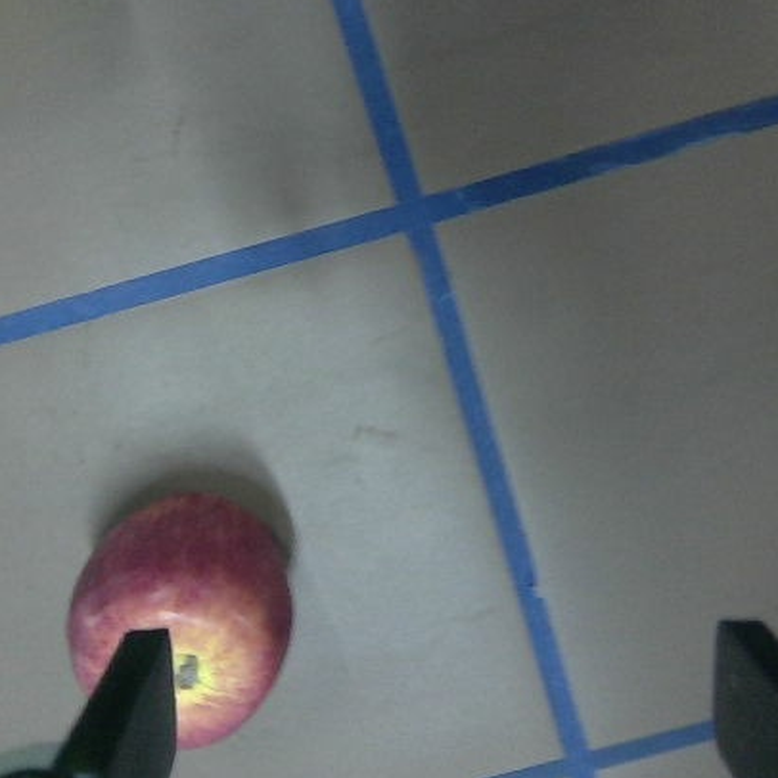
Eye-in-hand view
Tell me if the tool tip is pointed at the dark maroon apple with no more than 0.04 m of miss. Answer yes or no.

no

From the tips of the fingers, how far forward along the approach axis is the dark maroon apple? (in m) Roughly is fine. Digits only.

0.12

